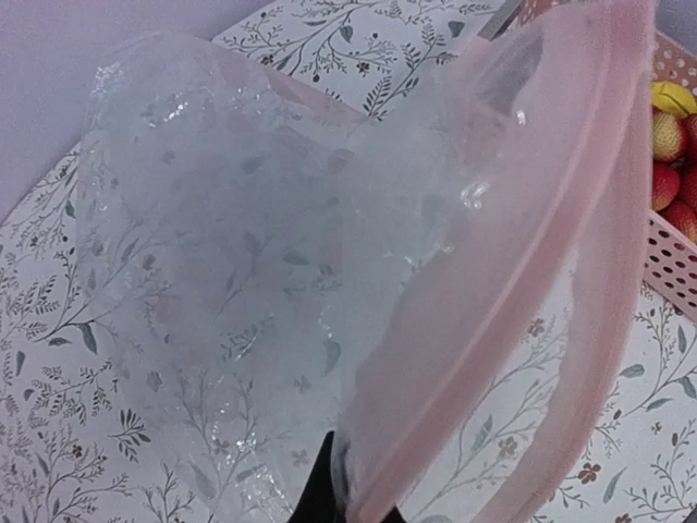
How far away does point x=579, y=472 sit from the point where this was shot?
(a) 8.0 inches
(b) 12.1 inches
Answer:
a
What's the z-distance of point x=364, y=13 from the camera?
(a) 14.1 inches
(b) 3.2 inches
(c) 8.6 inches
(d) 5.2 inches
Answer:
a
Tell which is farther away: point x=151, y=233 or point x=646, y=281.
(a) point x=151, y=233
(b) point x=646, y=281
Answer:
a
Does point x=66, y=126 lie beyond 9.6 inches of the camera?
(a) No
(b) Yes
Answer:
b
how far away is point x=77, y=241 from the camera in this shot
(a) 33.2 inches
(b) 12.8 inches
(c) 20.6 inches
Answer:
b
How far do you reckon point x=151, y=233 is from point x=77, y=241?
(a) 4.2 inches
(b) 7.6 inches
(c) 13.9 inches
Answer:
a
